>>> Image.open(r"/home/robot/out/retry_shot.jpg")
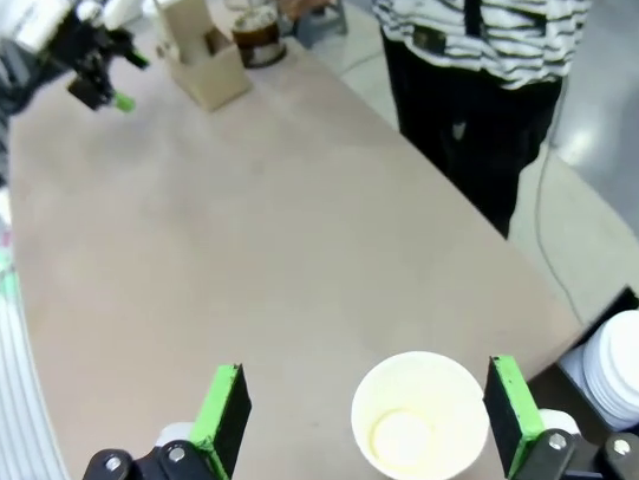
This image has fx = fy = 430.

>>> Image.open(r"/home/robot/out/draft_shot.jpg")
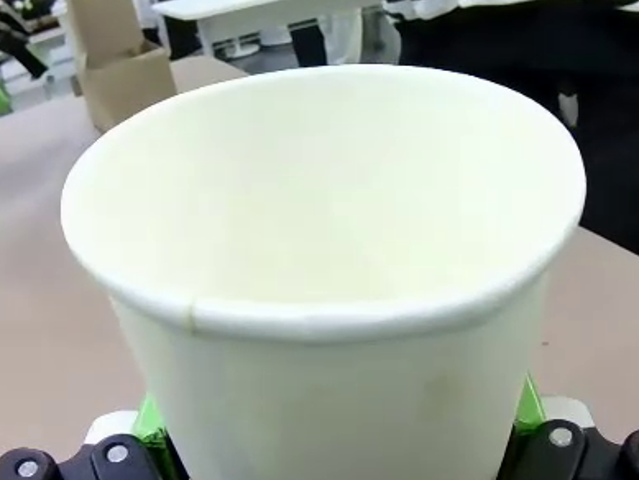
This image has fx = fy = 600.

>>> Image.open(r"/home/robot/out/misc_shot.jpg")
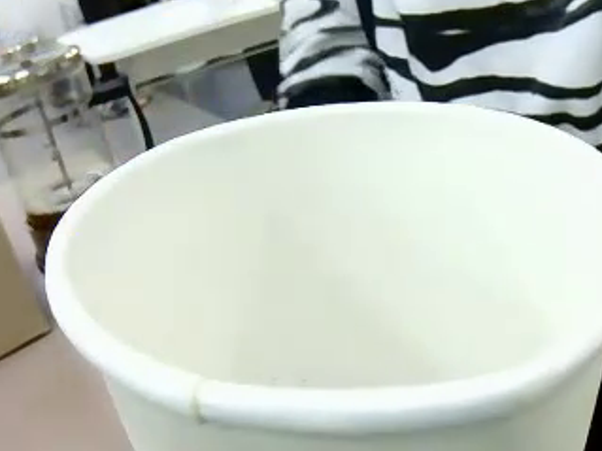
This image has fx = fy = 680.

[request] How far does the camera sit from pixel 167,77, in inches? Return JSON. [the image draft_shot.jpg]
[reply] {"estimate_in": 24.9}
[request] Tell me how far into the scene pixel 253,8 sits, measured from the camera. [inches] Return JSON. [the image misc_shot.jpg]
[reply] {"estimate_in": 60.5}
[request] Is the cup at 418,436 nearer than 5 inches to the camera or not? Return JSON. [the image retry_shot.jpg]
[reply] {"estimate": false}
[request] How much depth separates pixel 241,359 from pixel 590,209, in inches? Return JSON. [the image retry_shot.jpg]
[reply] {"estimate_in": 38.7}
